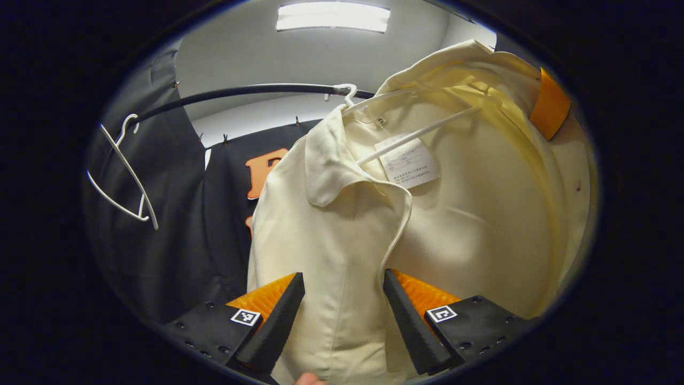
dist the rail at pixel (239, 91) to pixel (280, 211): 22.4 centimeters
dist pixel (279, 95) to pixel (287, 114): 42.5 centimeters
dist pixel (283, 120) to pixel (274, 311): 159.8 centimeters
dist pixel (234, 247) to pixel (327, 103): 167.1 centimeters
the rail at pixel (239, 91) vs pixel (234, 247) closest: the rail at pixel (239, 91)
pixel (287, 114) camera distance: 139.0 centimeters
